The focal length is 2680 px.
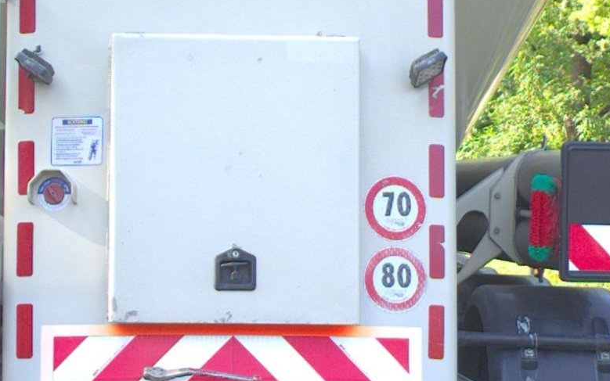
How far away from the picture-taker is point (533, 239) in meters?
9.09

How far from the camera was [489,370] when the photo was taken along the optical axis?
903 cm

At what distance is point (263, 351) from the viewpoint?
7.79 metres

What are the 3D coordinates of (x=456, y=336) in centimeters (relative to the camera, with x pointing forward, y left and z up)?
(789, -44, -43)

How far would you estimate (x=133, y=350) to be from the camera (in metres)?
7.82

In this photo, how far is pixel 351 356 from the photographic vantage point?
7.80m

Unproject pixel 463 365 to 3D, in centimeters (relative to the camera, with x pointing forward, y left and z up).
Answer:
(792, -47, -52)

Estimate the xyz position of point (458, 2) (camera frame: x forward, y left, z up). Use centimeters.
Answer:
(804, -46, 56)

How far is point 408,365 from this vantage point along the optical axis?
782 centimetres

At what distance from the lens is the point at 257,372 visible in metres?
7.75

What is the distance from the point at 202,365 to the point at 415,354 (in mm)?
633

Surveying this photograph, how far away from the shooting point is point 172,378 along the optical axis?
776 centimetres

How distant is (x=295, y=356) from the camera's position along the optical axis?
7779mm
